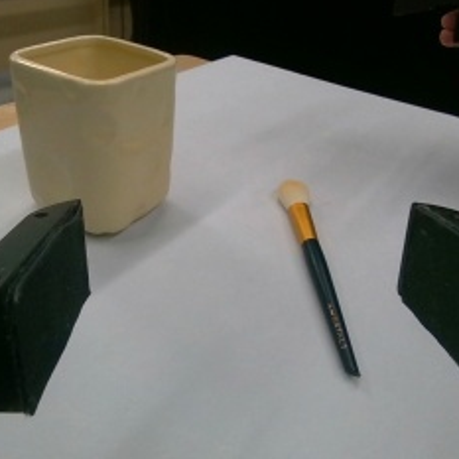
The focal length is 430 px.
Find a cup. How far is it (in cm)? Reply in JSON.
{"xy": [93, 129], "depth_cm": 24.4}
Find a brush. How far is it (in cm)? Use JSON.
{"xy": [320, 272], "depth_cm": 27.3}
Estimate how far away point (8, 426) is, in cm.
19.0
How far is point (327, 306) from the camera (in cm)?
25.3
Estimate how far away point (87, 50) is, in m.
0.304
